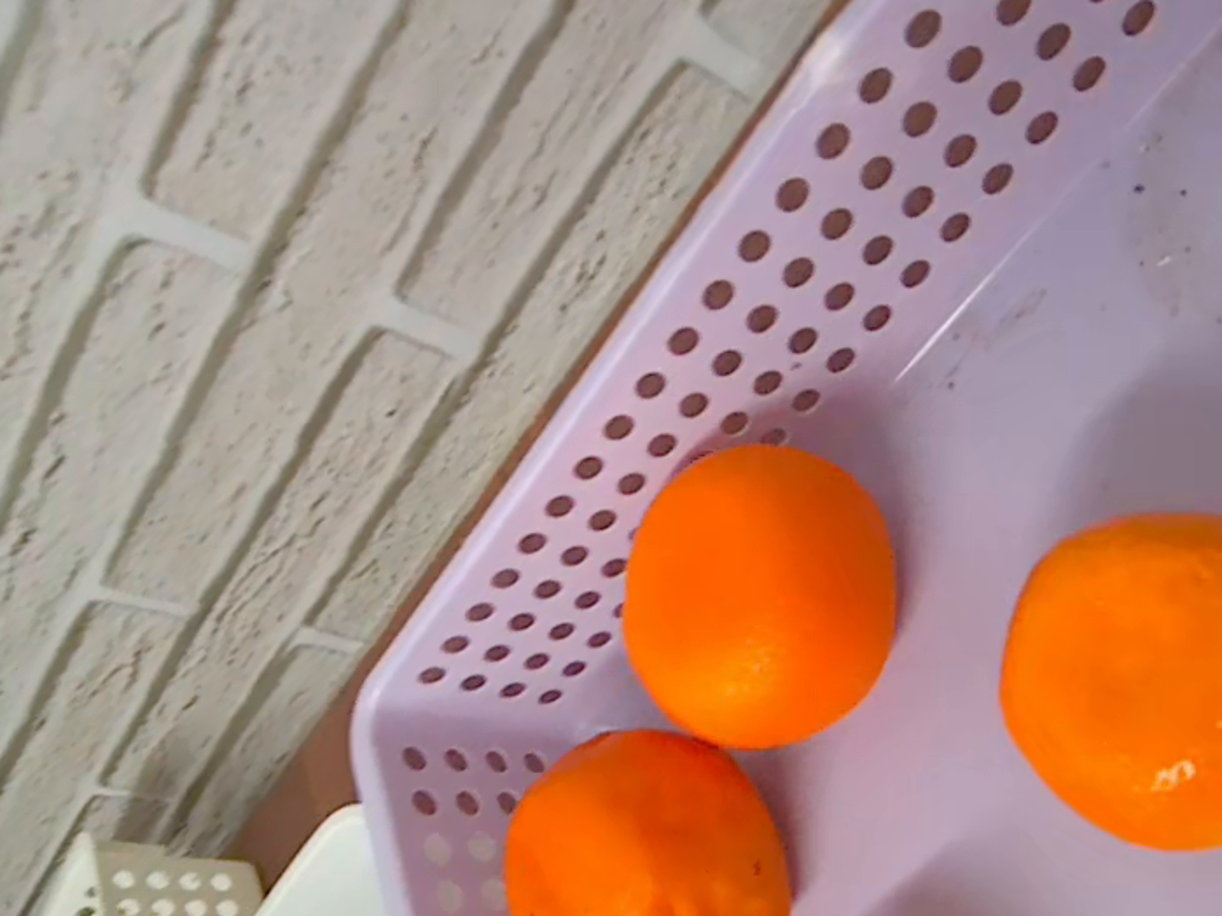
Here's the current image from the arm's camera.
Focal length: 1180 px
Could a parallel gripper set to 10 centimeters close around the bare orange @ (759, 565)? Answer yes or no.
Yes.
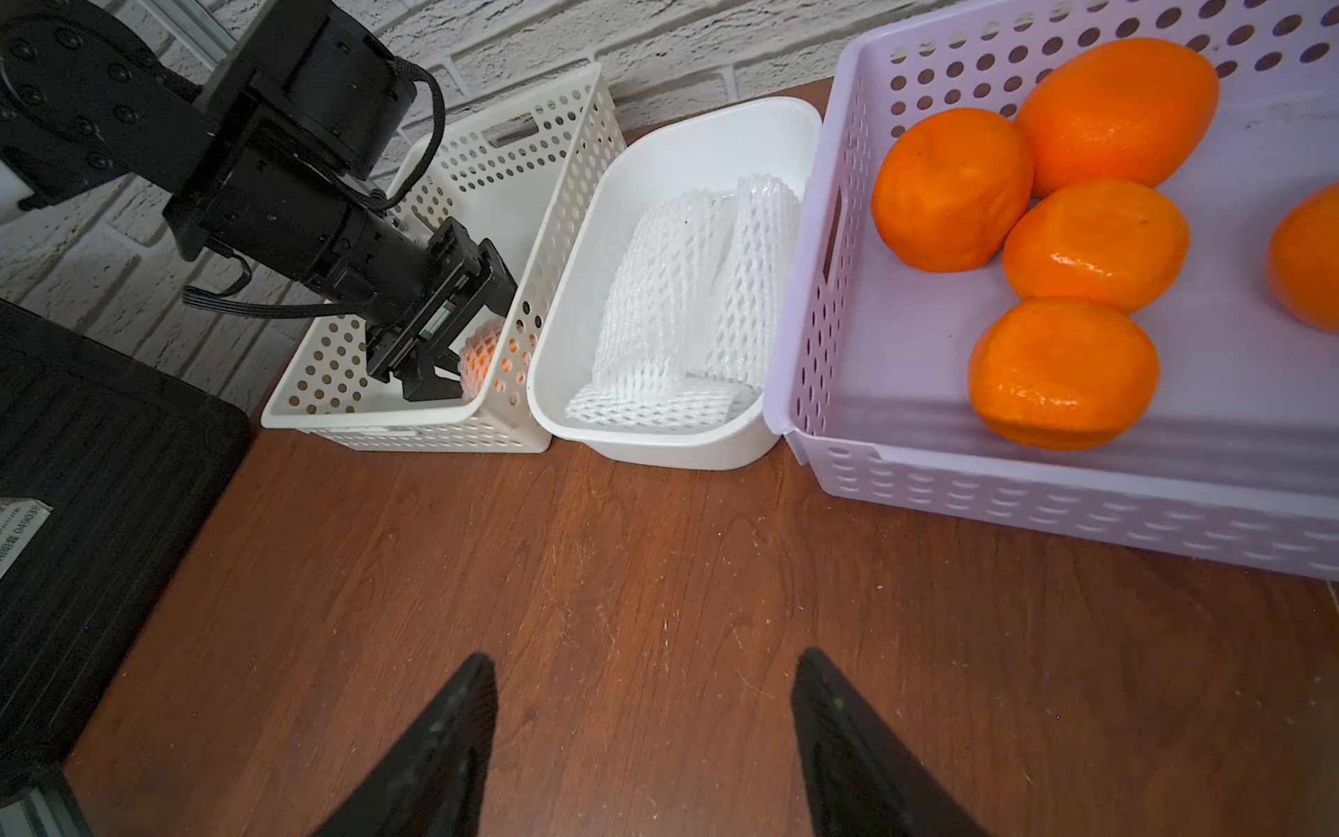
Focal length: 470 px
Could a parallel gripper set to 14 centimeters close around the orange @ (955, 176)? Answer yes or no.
Yes.
